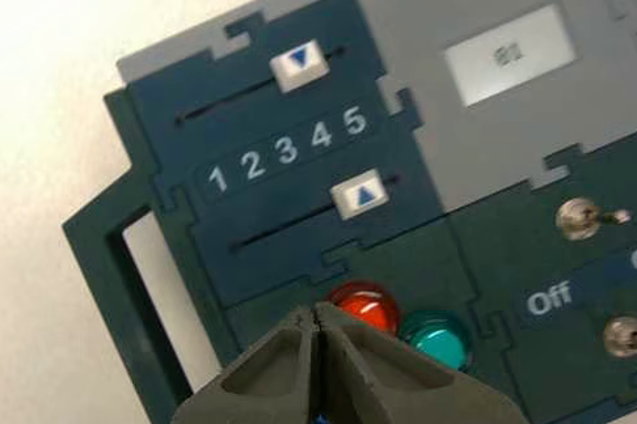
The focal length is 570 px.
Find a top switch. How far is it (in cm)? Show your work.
Position in the image: (300, 66)
Endpoints: (276, 76), (322, 55)
Size in pixels = sqrt((322 - 276)**2 + (76 - 55)**2) = 51 px
Actual size ~ 1.9 cm
Distance from the camera = focal length * actual size / size in pixels = 570 * 1.9 / 51 = 21.2 cm
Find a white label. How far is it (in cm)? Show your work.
Position in the image: (523, 49)
Endpoints: (455, 78), (566, 31)
Size in pixels = sqrt((566 - 455)**2 + (78 - 31)**2) = 121 px
Actual size ~ 4.9 cm
Distance from the camera = focal length * actual size / size in pixels = 570 * 4.9 / 121 = 23.1 cm
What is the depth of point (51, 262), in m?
0.316
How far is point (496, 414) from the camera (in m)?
0.079
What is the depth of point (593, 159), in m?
0.233
